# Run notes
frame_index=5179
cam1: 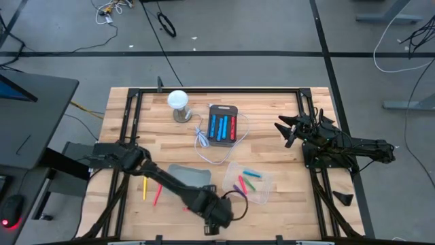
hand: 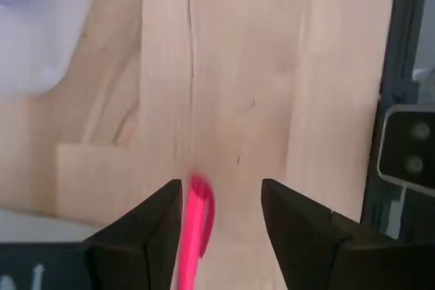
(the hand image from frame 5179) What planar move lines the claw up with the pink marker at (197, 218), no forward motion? 1.2 centimetres to the left and 4.0 centimetres down.
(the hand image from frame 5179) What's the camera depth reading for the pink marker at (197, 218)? 15.9 centimetres.
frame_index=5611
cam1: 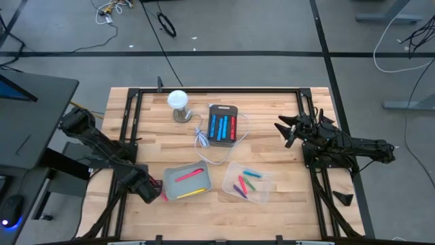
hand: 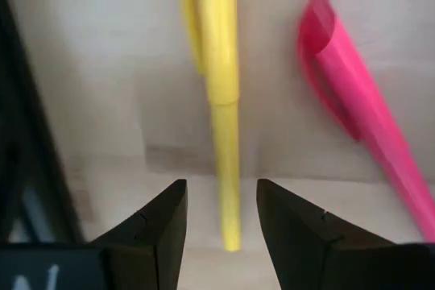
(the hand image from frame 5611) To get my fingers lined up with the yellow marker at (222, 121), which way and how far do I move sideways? 0.2 centimetres to the left.
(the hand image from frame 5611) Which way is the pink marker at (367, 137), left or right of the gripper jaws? Right.
